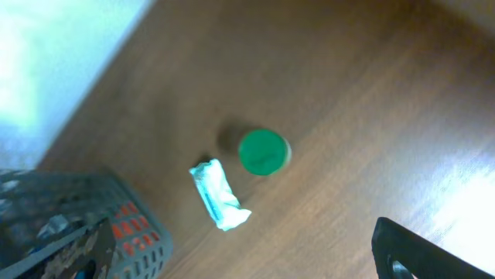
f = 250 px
What's the z-distance of the green-lidded jar located at (265,152) from the camera? Roughly is fine. Answer in a sentence.

Its depth is about 35 cm.

Can I get the width of the green-lidded jar located at (265,152)? Roughly is fine. Tell me briefly.

7 cm wide.

